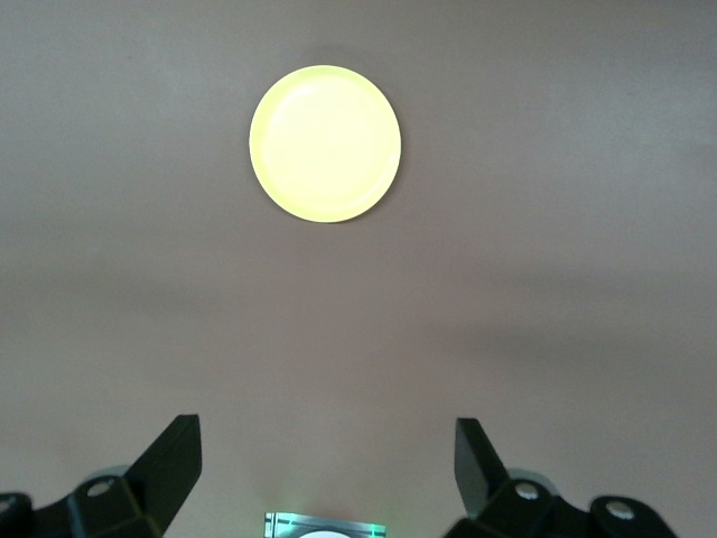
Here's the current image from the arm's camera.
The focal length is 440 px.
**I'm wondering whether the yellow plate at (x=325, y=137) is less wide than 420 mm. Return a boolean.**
true

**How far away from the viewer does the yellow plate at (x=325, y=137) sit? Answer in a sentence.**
The yellow plate at (x=325, y=137) is at a depth of 53.9 cm.

